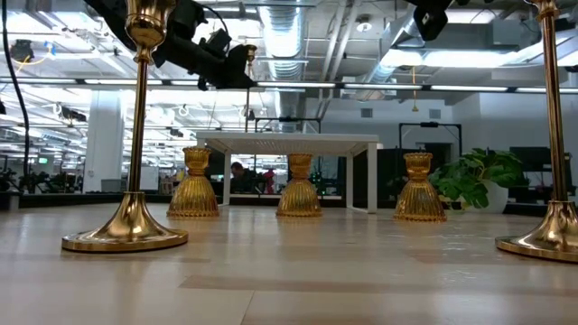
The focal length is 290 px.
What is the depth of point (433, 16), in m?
0.43
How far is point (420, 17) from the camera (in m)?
0.49
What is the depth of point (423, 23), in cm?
48.1
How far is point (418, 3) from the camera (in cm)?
41.4
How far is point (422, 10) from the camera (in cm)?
48.8
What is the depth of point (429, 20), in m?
0.47
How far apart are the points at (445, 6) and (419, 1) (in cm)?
5.2
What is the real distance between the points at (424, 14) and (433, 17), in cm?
7.1
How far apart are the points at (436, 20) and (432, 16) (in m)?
0.04
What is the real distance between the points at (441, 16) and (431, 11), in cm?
4.3
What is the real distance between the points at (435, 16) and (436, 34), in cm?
4.4
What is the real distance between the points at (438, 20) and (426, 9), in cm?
5.3
